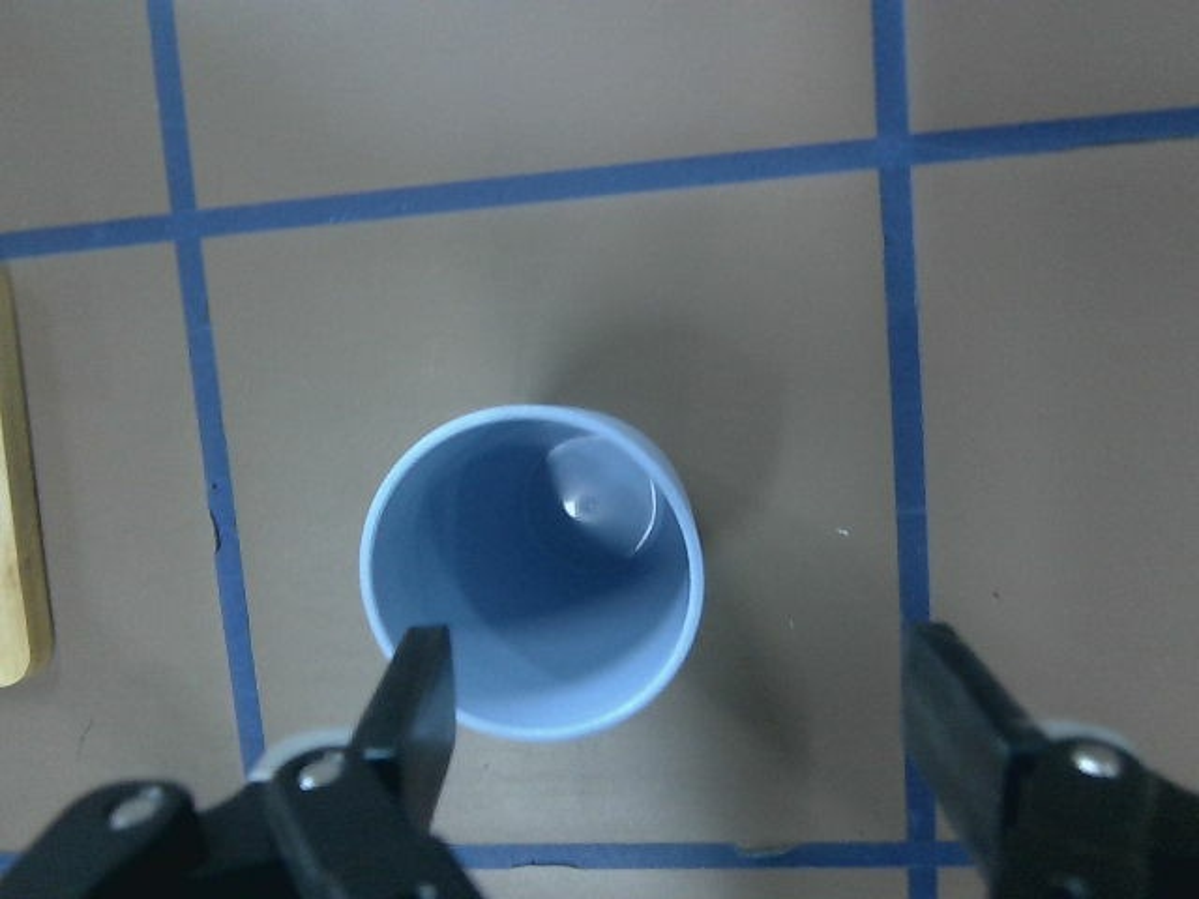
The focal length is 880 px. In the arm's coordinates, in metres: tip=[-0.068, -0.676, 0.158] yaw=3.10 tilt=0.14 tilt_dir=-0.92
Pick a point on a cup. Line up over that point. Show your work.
Cup: at (531, 529)
Where the gripper would land: (696, 521)
Error right in the picture ≈ -0.057 m
Error up in the picture ≈ -0.002 m
Picture right, in the arm's axes = (cos(yaw), sin(yaw)) = (cos(3.10), sin(3.10)) = (-0.999, 0.042)
Picture up, in the arm's axes = (-sin(yaw), cos(yaw)) = (-0.042, -0.999)
Move = error right * picture right + error up * picture up = -0.057 * (-0.999, 0.042) + (-0.002) * (-0.042, -0.999) = (0.057, 0.000) m
Goal = tip + move = (-0.068, -0.676) + (0.057, 0.000) = (-0.011, -0.676) m
Distance to move = sqrt(0.057^2 + 0.000^2) = 0.057 m
Already lined up (within 0.02 m)? 0.057 >= 0.02, so no
